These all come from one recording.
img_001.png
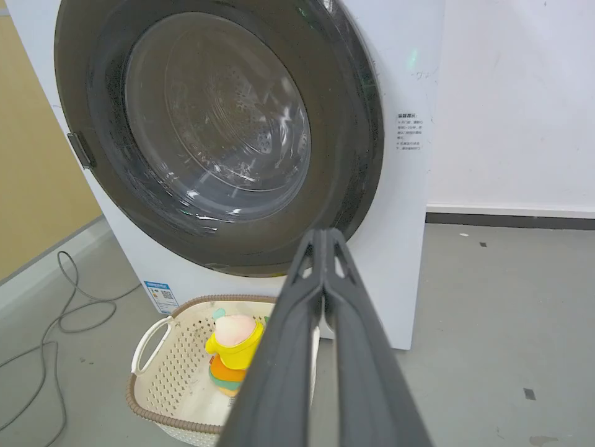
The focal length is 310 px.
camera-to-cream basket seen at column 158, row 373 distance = 21.9 inches
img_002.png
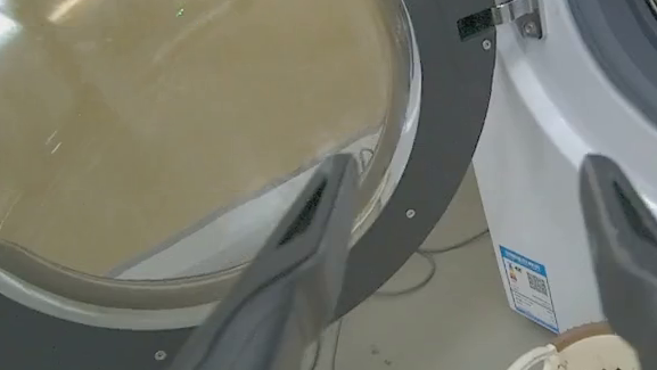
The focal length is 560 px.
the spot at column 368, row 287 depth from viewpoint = 18.6 inches
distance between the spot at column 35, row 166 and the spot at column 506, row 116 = 14.4 inches
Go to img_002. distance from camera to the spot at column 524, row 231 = 23.0 inches
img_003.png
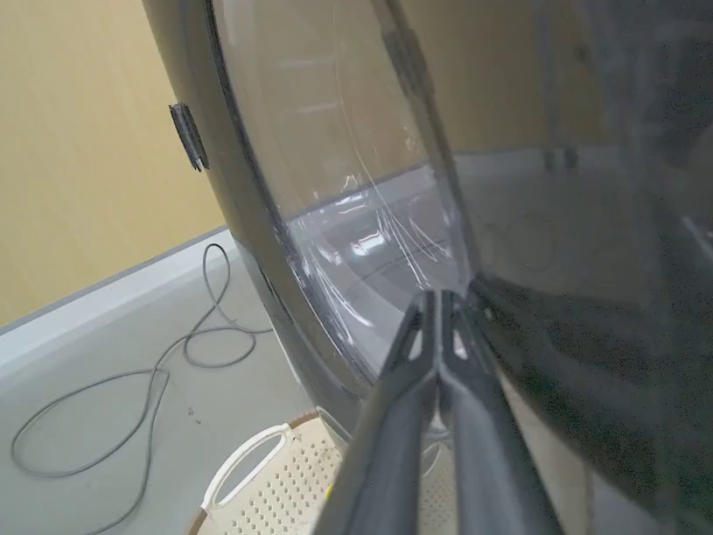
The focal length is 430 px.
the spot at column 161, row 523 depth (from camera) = 25.1 inches
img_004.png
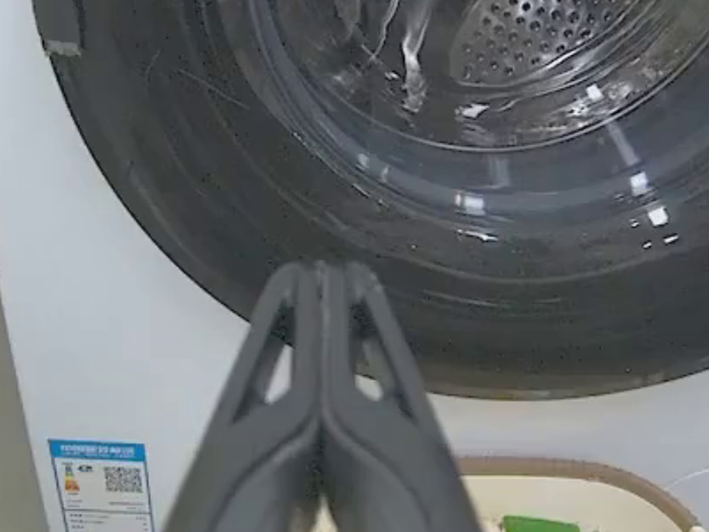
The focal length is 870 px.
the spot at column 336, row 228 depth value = 19.5 inches
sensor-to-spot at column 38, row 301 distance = 21.5 inches
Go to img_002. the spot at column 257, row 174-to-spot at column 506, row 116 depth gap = 3.8 inches
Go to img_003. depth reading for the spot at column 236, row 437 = 28.8 inches
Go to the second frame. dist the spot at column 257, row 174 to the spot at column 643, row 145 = 11.8 inches
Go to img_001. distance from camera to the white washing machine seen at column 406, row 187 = 16.1 inches
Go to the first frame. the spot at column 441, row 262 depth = 32.8 inches
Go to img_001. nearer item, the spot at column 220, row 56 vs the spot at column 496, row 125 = the spot at column 220, row 56
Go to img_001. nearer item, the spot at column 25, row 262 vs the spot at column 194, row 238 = the spot at column 194, row 238
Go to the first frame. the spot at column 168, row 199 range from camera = 21.6 inches
